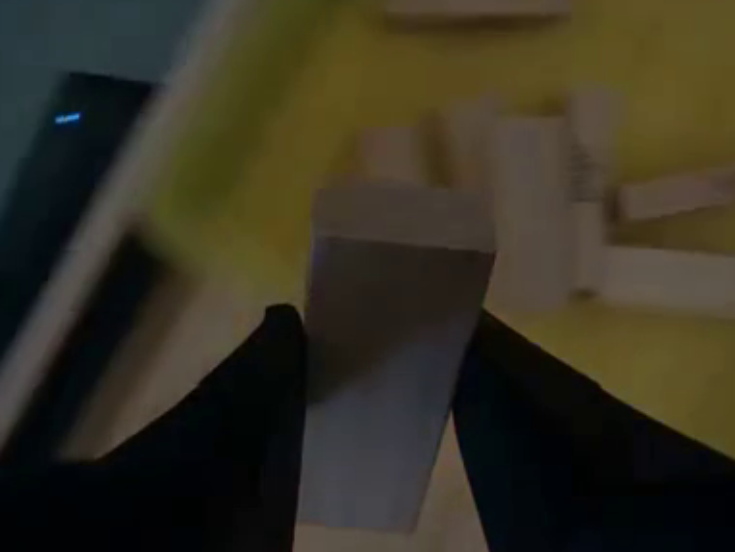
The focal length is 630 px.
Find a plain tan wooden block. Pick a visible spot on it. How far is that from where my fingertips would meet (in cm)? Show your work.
Where the fingertips would meet: pixel (387, 341), depth: about 11.0 cm
Plain tan wooden block: pixel (405, 243), depth: about 8.0 cm
Ahead = object depth - fingertip depth = 8.0 - 11.0 = -3.0 cm
Right of the fingertips: about -0.1 cm
Down from the fingertips: about -1.8 cm
Straight-line distance = sqrt(ahead^2 + right^2 + down^2) = sqrt((-3.0)^2 + (-0.1)^2 + (-1.8)^2) = 3.5 cm
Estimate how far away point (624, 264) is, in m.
0.240
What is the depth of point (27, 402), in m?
0.261
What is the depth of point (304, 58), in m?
0.262
